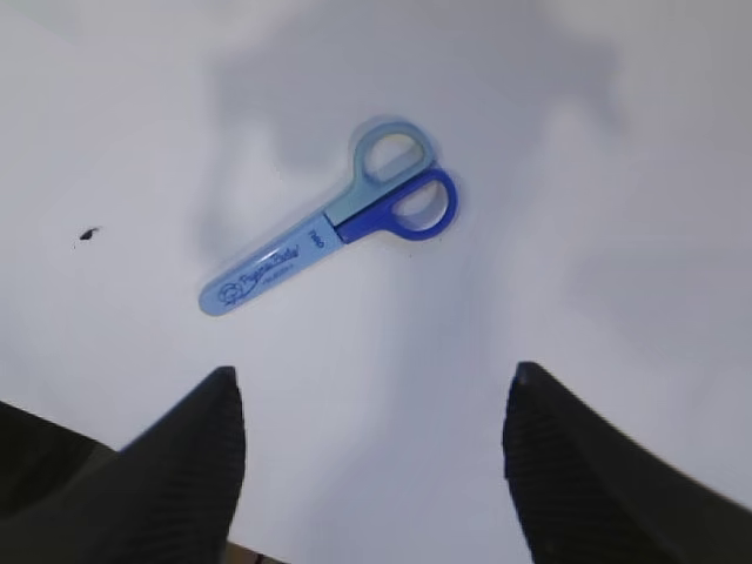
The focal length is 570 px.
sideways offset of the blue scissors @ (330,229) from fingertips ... Left 1.6 cm.
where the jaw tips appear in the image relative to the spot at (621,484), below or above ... Above.
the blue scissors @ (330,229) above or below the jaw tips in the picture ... Above.
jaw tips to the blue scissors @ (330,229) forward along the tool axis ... 12.9 cm.
